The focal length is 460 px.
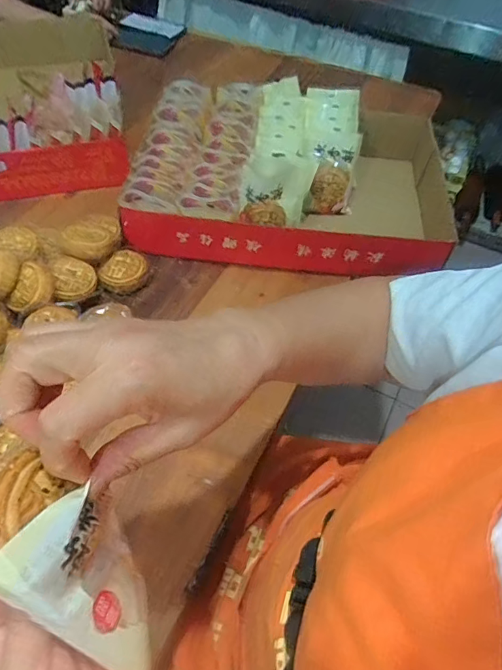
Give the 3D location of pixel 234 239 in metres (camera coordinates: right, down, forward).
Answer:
(-0.022, -0.133, 0.646)

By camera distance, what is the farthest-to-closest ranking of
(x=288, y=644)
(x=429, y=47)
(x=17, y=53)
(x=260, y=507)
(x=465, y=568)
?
(x=429, y=47), (x=17, y=53), (x=260, y=507), (x=288, y=644), (x=465, y=568)

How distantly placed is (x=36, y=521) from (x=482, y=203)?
175.9 cm

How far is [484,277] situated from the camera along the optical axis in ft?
1.004

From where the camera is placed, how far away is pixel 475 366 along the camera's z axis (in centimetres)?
27.1

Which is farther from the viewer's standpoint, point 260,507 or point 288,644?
point 260,507

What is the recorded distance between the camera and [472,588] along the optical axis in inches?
6.85

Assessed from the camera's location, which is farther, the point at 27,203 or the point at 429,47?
the point at 429,47

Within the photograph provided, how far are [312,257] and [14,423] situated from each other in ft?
1.650

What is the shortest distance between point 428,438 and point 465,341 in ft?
0.227

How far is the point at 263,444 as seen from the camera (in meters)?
0.534

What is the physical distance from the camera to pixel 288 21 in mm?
1234

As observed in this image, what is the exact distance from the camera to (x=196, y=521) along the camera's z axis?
1.583 ft

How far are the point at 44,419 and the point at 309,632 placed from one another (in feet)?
0.616

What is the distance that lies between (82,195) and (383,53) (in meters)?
0.861

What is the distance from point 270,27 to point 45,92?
2.734 ft

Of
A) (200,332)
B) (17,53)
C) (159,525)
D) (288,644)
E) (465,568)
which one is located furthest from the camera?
(17,53)

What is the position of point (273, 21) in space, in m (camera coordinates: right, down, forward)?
(0.062, -0.856, 1.261)

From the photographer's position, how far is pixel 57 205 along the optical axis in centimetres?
76.4

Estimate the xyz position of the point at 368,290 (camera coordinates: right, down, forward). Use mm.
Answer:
(98, -37, 385)

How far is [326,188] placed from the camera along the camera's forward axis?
712 millimetres

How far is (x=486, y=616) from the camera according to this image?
167 mm

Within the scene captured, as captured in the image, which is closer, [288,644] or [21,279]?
[288,644]
